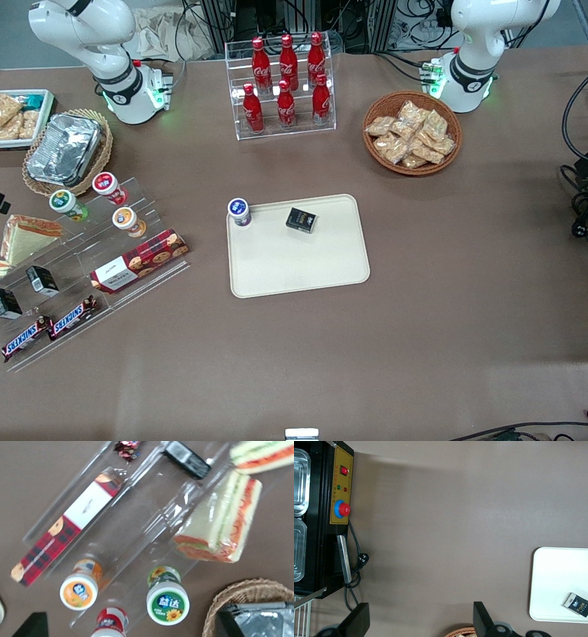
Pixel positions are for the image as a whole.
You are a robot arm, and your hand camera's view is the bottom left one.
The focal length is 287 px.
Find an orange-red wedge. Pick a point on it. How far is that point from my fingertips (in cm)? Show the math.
Where the fingertips would meet: at (134, 613), depth ~ 15.5 cm
Orange-red wedge: at (219, 519), depth ~ 34.6 cm
Forward = object depth - fingertip depth = 34.6 - 15.5 = 19.1 cm
Right of the fingertips ~ 9.1 cm
Down from the fingertips ~ -4.9 cm
Total distance = sqrt(forward**2 + right**2 + down**2) = sqrt(19.1**2 + 9.1**2 + (-4.9)**2) = 21.7 cm
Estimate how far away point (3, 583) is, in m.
0.603
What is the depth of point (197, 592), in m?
0.614
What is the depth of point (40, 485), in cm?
56.3
